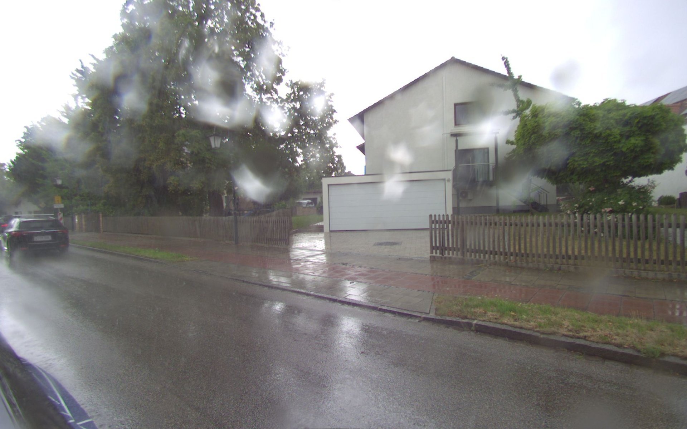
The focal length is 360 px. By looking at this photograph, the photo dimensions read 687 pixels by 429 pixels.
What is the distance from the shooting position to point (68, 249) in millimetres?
12848

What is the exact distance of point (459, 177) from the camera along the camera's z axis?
19.9 m

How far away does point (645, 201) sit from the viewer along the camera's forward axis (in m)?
9.36

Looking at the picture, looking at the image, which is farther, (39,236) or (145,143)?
(145,143)

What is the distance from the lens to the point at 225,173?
18.0 m

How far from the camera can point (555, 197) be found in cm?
2048

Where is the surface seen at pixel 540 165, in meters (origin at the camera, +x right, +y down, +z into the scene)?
(6.59, -1.51, 11.64)

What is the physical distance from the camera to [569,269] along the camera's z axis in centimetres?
700

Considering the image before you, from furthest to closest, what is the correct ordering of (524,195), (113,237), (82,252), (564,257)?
(113,237), (524,195), (82,252), (564,257)

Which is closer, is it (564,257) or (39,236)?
(564,257)

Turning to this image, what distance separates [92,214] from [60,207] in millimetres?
3346

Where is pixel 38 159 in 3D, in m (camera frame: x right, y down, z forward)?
(-29.74, -5.14, 35.42)

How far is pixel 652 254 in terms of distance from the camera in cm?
634

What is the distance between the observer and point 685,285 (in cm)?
592

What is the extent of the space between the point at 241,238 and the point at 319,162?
24.2 feet

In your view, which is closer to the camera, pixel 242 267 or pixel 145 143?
pixel 242 267

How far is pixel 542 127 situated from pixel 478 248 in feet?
16.0

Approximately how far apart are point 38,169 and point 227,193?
92.7 feet

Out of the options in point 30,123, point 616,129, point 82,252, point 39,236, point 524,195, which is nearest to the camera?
point 616,129

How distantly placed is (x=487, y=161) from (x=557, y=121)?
11671 millimetres

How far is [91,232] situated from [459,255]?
2767 centimetres

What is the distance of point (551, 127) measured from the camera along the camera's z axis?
1012 centimetres

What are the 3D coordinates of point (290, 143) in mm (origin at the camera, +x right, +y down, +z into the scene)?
(-2530, -3625, 19075)
